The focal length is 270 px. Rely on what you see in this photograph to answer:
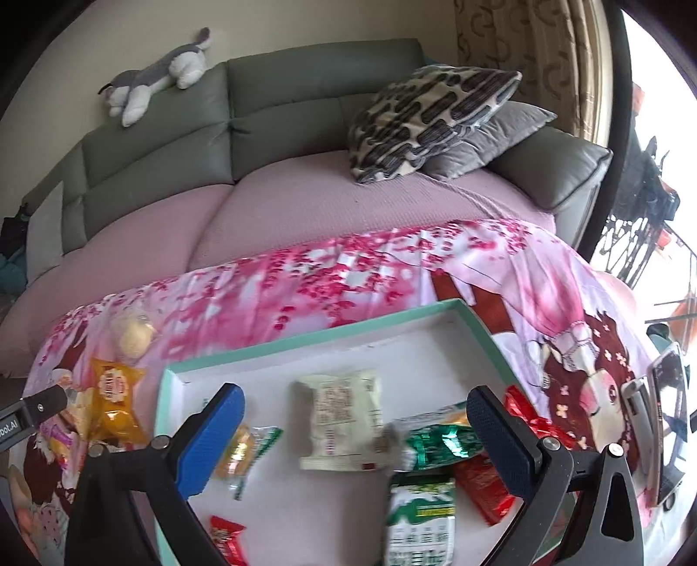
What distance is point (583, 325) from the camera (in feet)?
0.74

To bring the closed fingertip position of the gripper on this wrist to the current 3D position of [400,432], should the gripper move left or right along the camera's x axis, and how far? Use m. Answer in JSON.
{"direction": "right", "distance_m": 0.028}

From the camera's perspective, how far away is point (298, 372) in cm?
22.9

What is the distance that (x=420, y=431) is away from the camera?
0.14 meters

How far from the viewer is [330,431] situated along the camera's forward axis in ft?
0.56

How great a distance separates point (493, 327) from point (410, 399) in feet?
0.39

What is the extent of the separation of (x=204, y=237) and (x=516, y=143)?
74.3 centimetres

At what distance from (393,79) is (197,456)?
1.13m

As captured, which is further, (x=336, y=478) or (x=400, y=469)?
(x=336, y=478)

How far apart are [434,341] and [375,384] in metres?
0.07

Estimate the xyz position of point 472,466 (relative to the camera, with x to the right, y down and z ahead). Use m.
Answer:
(0.074, 0.099, 0.133)

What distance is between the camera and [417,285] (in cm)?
29.9

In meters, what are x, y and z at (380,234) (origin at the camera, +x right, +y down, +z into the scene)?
(0.039, -0.105, 0.377)

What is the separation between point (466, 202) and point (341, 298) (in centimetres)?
33.8

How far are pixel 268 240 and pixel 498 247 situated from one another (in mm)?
351

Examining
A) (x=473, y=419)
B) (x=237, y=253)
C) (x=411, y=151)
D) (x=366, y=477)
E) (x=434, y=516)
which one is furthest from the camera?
(x=411, y=151)

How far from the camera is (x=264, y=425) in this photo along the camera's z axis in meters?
0.20

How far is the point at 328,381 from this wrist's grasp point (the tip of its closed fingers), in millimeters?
92

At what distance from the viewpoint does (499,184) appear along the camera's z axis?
0.49m

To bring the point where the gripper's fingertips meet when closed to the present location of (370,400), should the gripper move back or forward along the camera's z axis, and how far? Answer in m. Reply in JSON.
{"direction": "forward", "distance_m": 0.059}

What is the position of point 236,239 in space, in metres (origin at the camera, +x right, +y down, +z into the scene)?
(-0.202, -0.118, 0.423)

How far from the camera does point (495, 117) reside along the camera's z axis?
43.7 cm

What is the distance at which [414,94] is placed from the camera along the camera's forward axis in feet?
1.33

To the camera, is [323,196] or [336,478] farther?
[323,196]

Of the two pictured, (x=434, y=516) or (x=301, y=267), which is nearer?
(x=434, y=516)

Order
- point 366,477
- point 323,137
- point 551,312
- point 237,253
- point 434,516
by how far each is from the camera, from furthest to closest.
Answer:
point 323,137 → point 237,253 → point 551,312 → point 366,477 → point 434,516

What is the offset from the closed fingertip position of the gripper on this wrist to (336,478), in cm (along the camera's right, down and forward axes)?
(-1.3, 8.6, 3.5)
